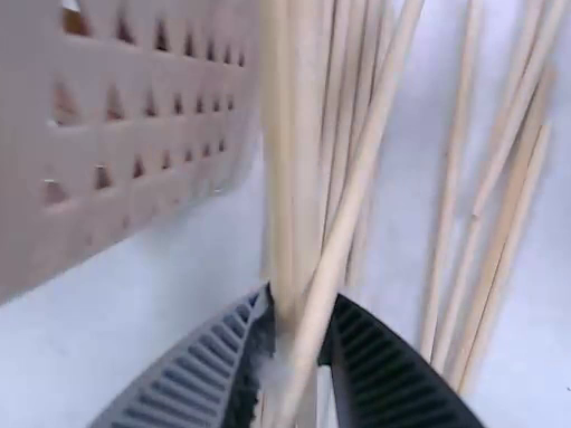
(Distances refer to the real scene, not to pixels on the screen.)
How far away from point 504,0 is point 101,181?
0.154 meters

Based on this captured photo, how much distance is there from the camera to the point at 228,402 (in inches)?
3.70

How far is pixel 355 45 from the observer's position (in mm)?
192

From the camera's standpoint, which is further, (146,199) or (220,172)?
(220,172)

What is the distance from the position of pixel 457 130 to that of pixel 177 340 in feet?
0.519

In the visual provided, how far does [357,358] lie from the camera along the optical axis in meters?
0.107

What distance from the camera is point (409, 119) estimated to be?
0.651 ft

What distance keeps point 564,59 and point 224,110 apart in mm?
126

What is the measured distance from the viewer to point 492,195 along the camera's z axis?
0.201 metres

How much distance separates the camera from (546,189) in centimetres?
19.7

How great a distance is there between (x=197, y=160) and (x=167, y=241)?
75 millimetres

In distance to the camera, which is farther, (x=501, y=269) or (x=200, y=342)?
(x=501, y=269)

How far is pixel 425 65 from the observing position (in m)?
0.192

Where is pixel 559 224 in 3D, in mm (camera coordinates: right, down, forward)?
(109, 4, 200)

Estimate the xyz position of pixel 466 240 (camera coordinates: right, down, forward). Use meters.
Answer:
(0.075, 0.011, 0.208)

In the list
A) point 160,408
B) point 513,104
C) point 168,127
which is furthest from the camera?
point 513,104

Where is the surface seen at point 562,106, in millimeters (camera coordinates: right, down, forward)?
(104, -40, 188)

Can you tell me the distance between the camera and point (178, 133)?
0.479 ft

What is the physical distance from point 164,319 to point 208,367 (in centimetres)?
14.8

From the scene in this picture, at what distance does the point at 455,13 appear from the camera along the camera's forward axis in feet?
0.609

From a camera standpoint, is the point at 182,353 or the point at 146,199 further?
the point at 146,199

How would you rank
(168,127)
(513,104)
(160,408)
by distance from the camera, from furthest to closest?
(513,104) → (168,127) → (160,408)

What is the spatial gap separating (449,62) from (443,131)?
26 mm
